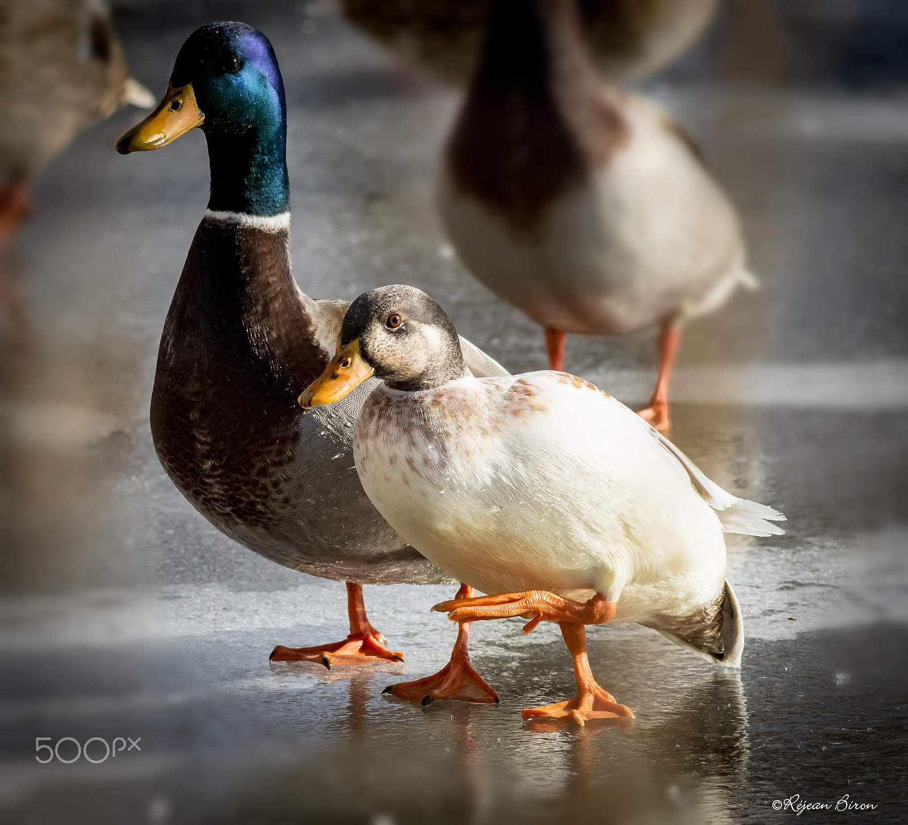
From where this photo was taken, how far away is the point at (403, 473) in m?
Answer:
1.029
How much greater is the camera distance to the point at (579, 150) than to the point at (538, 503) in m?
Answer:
0.317
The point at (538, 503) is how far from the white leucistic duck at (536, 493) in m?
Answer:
0.006
